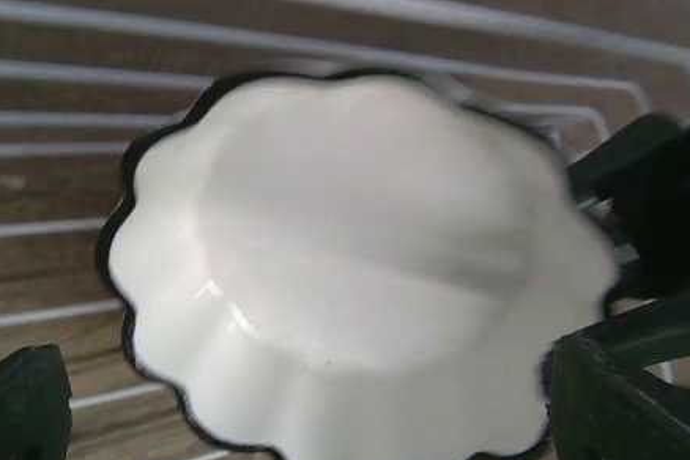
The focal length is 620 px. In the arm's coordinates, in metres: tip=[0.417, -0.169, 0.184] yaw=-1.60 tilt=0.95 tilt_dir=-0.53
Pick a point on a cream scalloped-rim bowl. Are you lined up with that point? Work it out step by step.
Cream scalloped-rim bowl: pixel (353, 260)
Going straight down, the gripper lands at: (59, 386)
Error right in the image ≈ 0.067 m
Error up in the image ≈ 0.038 m
Image right, in the arm's axes = (cos(yaw), sin(yaw)) = (cos(-1.60), sin(-1.60)) = (-0.029, -1.000)
Image up, in the arm's axes = (-sin(yaw), cos(yaw)) = (1.000, -0.029)
Move = error right · image right + error up · image up = 0.067 · (-0.029, -1.000) + 0.038 · (1.000, -0.029) = (0.036, -0.068) m
Target = tip + move = (0.417, -0.169) + (0.036, -0.068) = (0.453, -0.237) m
Distance to move = √(0.036² + (-0.068)²) = 0.077 m
Lined up (within 0.02 m)? 0.077 ≥ 0.02, so no
